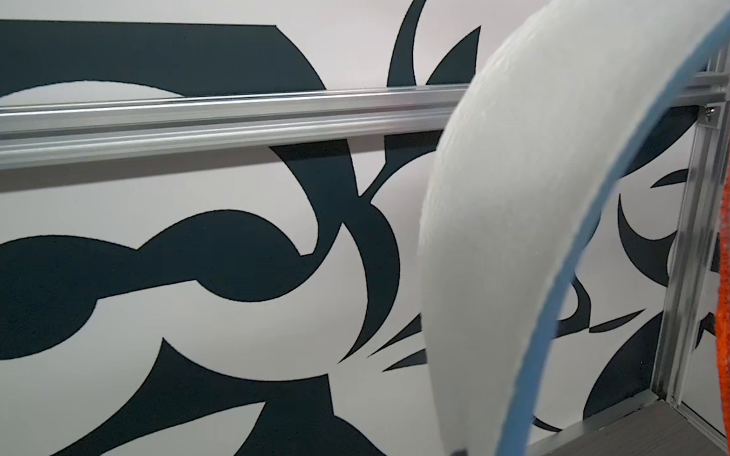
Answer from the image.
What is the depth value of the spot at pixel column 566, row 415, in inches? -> It's roughly 21.3 inches from the lens.
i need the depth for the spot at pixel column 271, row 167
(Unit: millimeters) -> The camera is 363 millimeters from the spot at pixel column 271, row 167.
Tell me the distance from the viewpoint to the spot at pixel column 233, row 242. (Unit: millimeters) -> I'd estimate 374 millimeters.
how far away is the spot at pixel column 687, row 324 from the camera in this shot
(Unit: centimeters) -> Its depth is about 52.2 centimeters.
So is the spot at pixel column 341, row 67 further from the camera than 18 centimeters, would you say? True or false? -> True.
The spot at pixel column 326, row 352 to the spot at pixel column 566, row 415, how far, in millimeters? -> About 354 millimeters apart.
